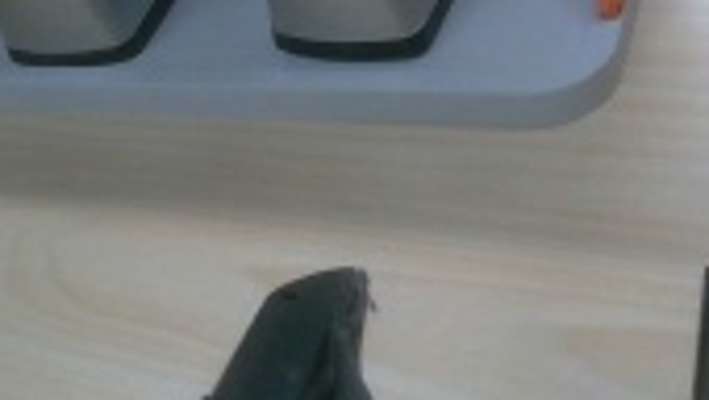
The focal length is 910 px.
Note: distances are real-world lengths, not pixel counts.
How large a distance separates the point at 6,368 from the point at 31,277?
0.101 ft

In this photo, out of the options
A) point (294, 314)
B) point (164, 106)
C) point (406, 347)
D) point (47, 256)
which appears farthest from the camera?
point (164, 106)

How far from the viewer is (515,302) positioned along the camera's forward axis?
0.688 feet

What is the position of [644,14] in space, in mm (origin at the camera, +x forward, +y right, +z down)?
(263, 85, -54)

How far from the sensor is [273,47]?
11.34 inches

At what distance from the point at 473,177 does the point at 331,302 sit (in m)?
0.15

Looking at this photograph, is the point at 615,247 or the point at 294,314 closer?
the point at 294,314

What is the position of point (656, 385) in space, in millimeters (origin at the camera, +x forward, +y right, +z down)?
(184, 64, 39)

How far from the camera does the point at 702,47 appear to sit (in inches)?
9.73

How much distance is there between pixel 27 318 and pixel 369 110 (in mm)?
111

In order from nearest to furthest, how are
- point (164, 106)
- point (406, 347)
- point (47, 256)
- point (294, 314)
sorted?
point (294, 314) → point (406, 347) → point (47, 256) → point (164, 106)

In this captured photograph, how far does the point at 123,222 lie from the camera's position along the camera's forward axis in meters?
0.27

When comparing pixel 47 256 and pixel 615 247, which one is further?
pixel 47 256

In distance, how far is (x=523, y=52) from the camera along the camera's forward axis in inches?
9.86

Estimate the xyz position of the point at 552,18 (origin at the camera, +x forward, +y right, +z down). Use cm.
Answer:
(25.6, 5.6, -5.1)

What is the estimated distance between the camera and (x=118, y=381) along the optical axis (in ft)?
0.76

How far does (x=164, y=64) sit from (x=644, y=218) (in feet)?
0.53

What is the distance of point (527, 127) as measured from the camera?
24.7 centimetres

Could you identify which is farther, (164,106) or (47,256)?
(164,106)

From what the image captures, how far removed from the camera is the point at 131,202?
0.908 ft

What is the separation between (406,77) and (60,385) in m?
0.12

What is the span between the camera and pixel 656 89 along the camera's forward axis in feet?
0.79

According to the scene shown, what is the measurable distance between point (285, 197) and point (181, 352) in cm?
5.3
